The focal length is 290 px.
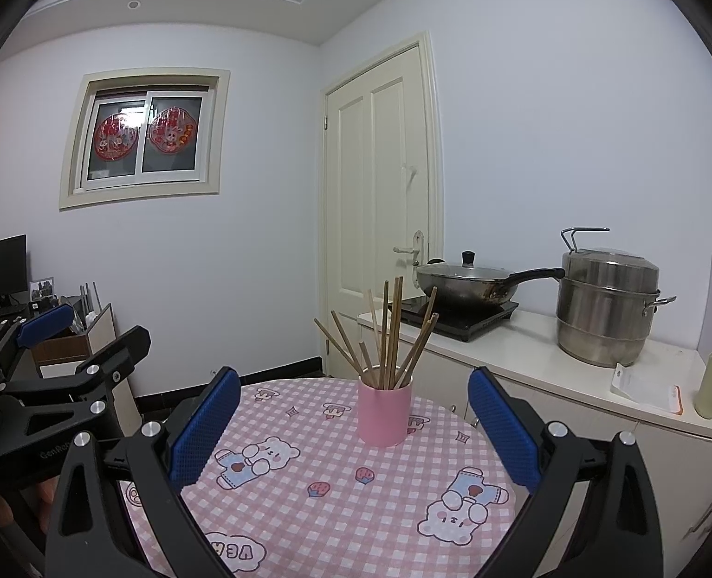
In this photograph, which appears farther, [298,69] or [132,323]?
[298,69]

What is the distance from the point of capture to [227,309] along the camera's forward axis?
1.636m

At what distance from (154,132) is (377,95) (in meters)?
1.348

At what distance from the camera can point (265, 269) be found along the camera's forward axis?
1749 millimetres

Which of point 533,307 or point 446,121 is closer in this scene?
point 533,307

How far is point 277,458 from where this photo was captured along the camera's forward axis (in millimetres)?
362

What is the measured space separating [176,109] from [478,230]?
1847mm

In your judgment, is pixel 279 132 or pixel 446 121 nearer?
pixel 446 121

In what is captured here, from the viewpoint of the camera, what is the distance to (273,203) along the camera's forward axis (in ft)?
5.587

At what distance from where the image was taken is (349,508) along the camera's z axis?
27.4 centimetres

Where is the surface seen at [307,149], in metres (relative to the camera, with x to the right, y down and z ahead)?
(-0.324, -0.948, 1.771)

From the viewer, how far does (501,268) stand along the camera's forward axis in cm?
89.0

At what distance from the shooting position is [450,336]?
0.677 meters

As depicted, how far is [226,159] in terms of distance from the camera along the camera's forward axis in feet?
4.843

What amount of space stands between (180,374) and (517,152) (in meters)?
2.058

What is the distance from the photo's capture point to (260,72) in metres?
1.450

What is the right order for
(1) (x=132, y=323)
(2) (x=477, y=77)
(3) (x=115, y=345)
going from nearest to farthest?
(3) (x=115, y=345) → (2) (x=477, y=77) → (1) (x=132, y=323)

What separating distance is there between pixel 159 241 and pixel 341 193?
1.116m

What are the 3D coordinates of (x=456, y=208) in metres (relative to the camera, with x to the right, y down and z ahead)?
(0.404, -0.323, 1.080)

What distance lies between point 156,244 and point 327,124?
51.87 inches

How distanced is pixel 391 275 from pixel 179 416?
1.380 metres

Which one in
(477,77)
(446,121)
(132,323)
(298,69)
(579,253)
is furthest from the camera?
(298,69)

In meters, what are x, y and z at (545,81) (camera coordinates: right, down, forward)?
(0.673, -0.733, 0.641)
